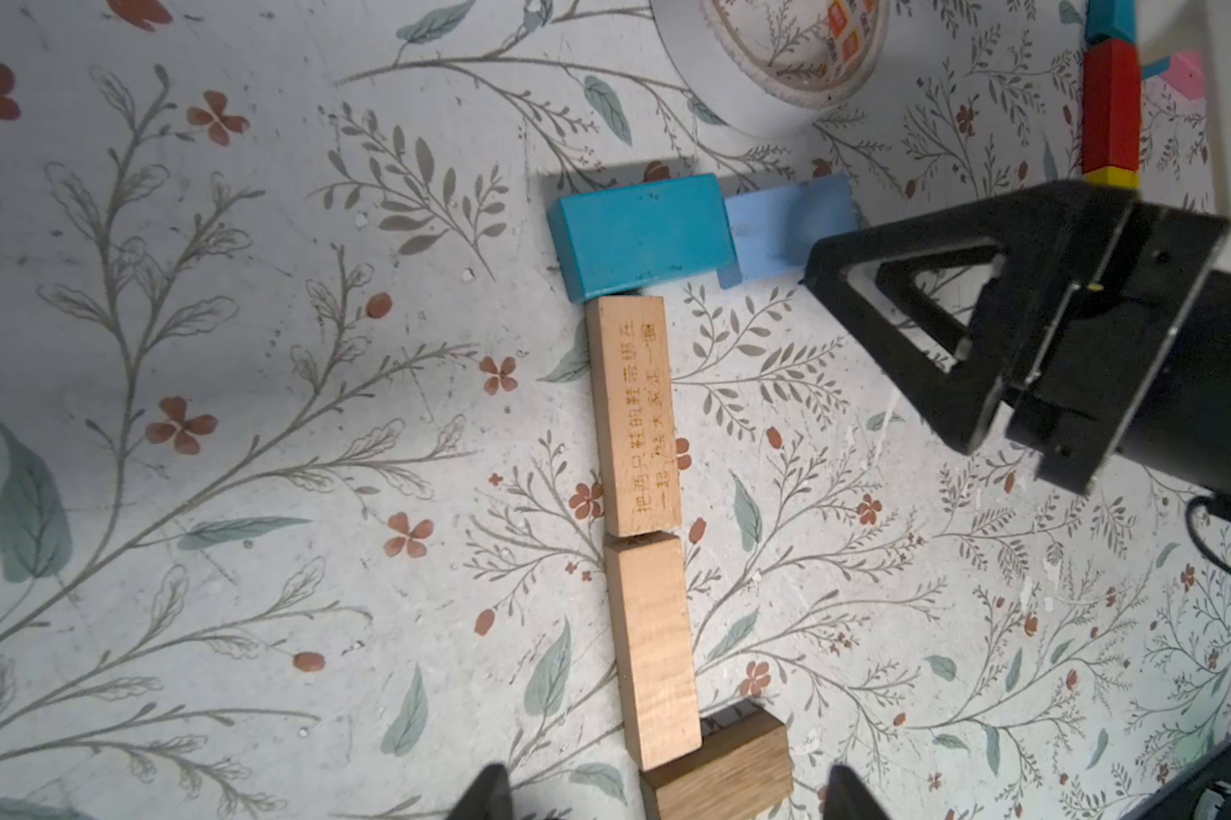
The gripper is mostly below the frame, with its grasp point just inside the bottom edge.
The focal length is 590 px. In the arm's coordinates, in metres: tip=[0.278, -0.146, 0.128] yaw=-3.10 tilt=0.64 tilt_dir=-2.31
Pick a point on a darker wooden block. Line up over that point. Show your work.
Darker wooden block: at (717, 784)
Going straight down, the gripper lands at: (508, 619)
Error right in the image: about 0.073 m
Error up in the image: about -0.064 m
Image right, in the arm's axes = (cos(yaw), sin(yaw)) = (cos(-3.10), sin(-3.10)) = (-0.999, -0.042)
Image up, in the arm's axes = (-sin(yaw), cos(yaw)) = (0.042, -0.999)
Move = error right * image right + error up * image up = 0.073 * (-0.999, -0.042) + (-0.064) * (0.042, -0.999) = (-0.076, 0.061) m
Target = tip + move = (0.278, -0.146) + (-0.076, 0.061) = (0.202, -0.085) m
Distance to move = sqrt((-0.076)^2 + 0.061^2) = 0.097 m
Lined up already (within 0.02 m)? 0.097 >= 0.02, so no
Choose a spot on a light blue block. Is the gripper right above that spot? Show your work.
Light blue block: at (785, 228)
Going straight down, the gripper lands at: (508, 619)
Error right in the image: about 0.096 m
Error up in the image: about 0.128 m
Image right, in the arm's axes = (cos(yaw), sin(yaw)) = (cos(-3.10), sin(-3.10)) = (-0.999, -0.042)
Image up, in the arm's axes = (-sin(yaw), cos(yaw)) = (0.042, -0.999)
Move = error right * image right + error up * image up = 0.096 * (-0.999, -0.042) + 0.128 * (0.042, -0.999) = (-0.091, -0.132) m
Target = tip + move = (0.278, -0.146) + (-0.091, -0.132) = (0.187, -0.278) m
Distance to move = sqrt((-0.091)^2 + (-0.132)^2) = 0.160 m
Lined up (within 0.02 m)? 0.160 >= 0.02, so no
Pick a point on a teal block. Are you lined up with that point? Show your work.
Teal block: at (645, 236)
Going straight down, the gripper lands at: (508, 619)
Error right in the image: about 0.040 m
Error up in the image: about 0.117 m
Image right, in the arm's axes = (cos(yaw), sin(yaw)) = (cos(-3.10), sin(-3.10)) = (-0.999, -0.042)
Image up, in the arm's axes = (-sin(yaw), cos(yaw)) = (0.042, -0.999)
Move = error right * image right + error up * image up = 0.040 * (-0.999, -0.042) + 0.117 * (0.042, -0.999) = (-0.035, -0.119) m
Target = tip + move = (0.278, -0.146) + (-0.035, -0.119) = (0.243, -0.265) m
Distance to move = sqrt((-0.035)^2 + (-0.119)^2) = 0.124 m
Lined up (within 0.02 m)? 0.124 >= 0.02, so no
